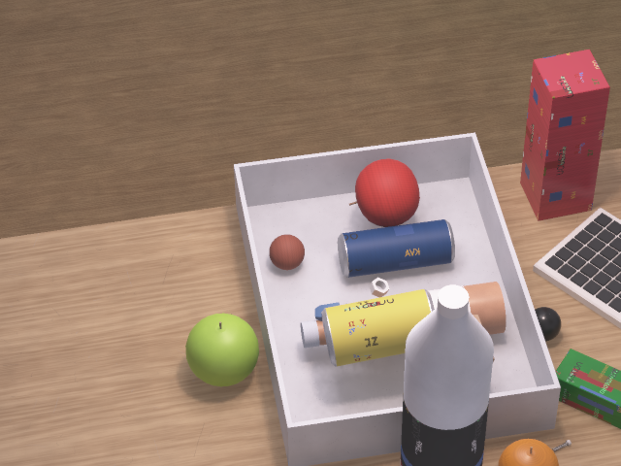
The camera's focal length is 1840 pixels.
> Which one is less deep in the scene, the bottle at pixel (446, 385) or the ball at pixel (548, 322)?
the bottle
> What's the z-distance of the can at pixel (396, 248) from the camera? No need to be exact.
2.2 m
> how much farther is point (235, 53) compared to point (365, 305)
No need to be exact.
1.5 m
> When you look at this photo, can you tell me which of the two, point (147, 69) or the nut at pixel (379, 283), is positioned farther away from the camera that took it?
point (147, 69)
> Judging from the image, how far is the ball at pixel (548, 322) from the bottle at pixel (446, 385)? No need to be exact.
0.3 m
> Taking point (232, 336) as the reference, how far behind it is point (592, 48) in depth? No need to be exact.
1.5 m
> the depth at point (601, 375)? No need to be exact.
2.1 m
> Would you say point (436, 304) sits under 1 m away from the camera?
no
